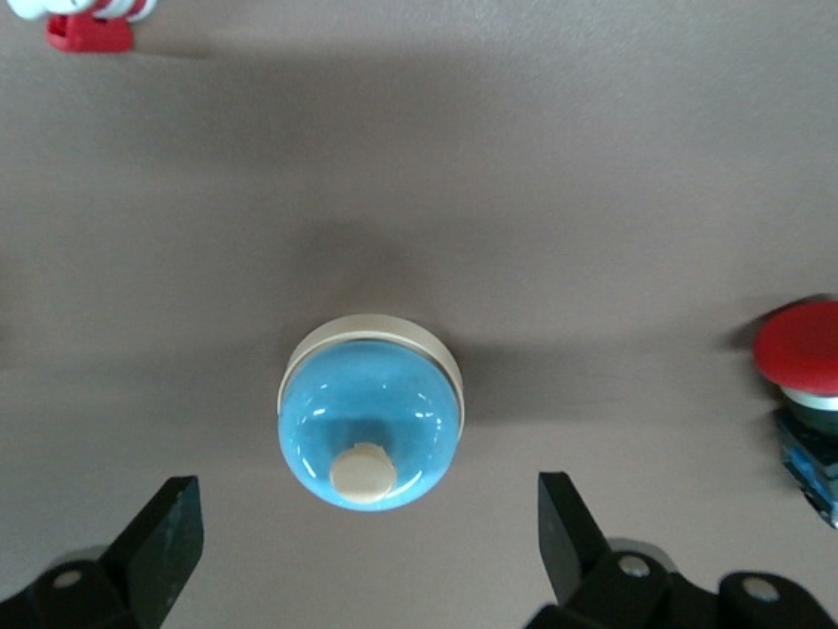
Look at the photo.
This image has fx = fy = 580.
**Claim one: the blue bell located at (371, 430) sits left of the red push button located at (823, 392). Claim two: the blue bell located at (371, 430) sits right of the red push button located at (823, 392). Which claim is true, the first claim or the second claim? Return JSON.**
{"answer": "the first claim"}

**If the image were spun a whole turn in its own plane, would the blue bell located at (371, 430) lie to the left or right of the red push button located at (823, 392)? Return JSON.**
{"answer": "left"}

